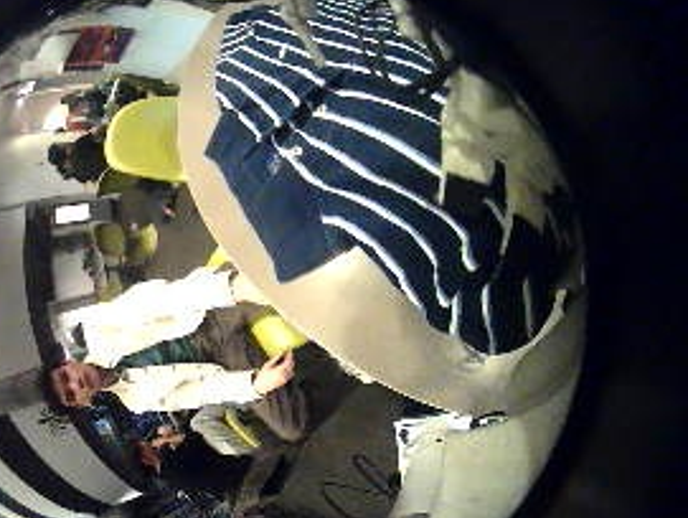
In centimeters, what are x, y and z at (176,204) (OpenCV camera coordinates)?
(-163.4, -68.8, 145.9)

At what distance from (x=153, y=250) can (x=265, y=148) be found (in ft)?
8.992

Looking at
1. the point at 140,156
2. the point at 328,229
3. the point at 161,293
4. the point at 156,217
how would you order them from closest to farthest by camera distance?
the point at 328,229
the point at 161,293
the point at 140,156
the point at 156,217

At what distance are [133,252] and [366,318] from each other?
2.884 meters

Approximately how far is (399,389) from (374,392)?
103.6cm

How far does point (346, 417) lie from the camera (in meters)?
1.034

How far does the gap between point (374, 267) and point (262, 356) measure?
1.942 feet

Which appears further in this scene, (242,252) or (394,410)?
(394,410)

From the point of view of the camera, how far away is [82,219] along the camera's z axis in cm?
177.8

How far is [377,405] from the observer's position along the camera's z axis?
98.3cm

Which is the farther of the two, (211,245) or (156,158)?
(211,245)

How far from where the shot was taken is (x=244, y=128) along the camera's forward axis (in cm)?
18.4

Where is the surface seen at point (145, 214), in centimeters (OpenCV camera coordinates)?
(-267.0, -85.0, 173.7)

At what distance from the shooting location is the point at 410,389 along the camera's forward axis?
16.9cm

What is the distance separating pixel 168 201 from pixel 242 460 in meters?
2.383

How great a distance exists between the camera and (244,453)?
637 mm

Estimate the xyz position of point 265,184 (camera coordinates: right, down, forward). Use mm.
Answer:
(-75, -83, 189)

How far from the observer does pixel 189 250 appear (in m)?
1.438

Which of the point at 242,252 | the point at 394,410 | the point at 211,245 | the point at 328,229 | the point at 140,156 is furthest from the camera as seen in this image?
the point at 211,245

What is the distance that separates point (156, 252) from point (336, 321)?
2848 mm

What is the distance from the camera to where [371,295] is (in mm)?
180

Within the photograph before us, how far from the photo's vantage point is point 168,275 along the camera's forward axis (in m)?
1.625
